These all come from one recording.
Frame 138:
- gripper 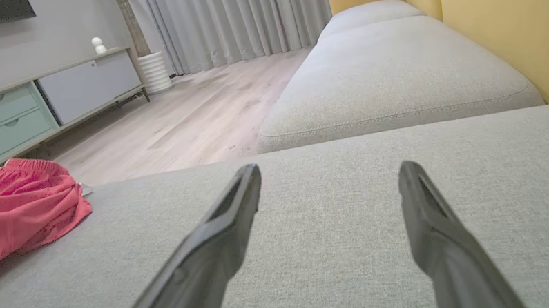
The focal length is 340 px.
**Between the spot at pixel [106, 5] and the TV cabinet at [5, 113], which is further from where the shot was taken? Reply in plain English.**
The spot at pixel [106, 5] lies farther out.

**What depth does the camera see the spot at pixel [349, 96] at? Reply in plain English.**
0.67 meters from the camera.

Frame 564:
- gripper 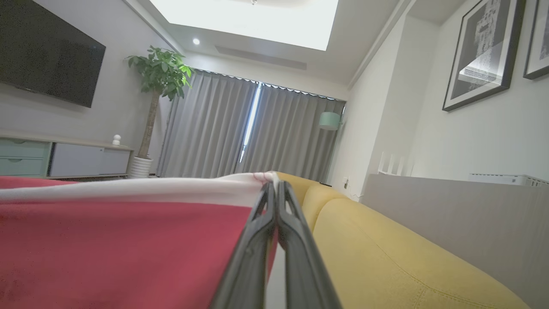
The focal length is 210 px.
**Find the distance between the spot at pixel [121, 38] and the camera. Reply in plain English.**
Maybe 2.49 meters.

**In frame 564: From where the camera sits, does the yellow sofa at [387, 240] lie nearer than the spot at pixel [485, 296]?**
No.

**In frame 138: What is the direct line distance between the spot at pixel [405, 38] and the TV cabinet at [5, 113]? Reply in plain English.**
roughly 2.16 meters

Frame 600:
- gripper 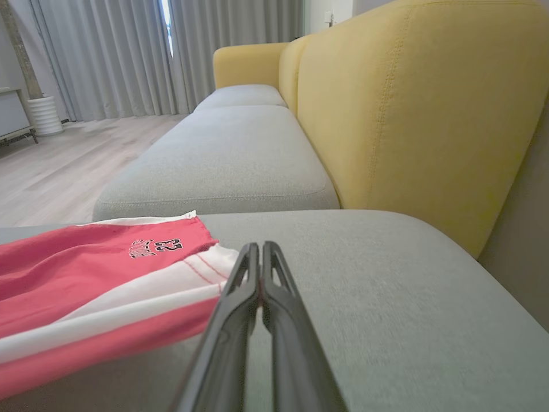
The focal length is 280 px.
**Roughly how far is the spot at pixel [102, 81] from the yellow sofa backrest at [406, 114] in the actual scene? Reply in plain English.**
Roughly 3.85 meters in a straight line.

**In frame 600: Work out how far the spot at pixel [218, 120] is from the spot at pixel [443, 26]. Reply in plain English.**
0.82 meters or so.

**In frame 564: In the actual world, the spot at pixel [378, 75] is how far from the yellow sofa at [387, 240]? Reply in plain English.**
Around 1.88 meters, point to point.

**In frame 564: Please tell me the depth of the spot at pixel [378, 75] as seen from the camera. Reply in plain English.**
About 1.96 meters from the camera.

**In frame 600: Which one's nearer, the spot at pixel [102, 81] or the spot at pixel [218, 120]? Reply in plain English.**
The spot at pixel [218, 120] is nearer the lens.

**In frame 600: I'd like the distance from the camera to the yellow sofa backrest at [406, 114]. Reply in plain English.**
0.49 meters or so.

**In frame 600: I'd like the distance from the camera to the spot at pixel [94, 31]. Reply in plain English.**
Approximately 3.10 meters.

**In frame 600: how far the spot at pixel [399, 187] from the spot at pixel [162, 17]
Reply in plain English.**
3.55 meters or so.

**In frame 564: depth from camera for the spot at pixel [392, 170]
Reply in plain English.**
Approximately 1.54 meters.

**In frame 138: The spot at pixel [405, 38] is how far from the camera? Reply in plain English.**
Approximately 0.96 meters.

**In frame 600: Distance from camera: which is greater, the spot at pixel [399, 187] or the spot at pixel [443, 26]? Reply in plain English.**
The spot at pixel [399, 187] is further away.

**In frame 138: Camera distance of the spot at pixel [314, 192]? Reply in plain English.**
It's roughly 0.34 meters from the lens.

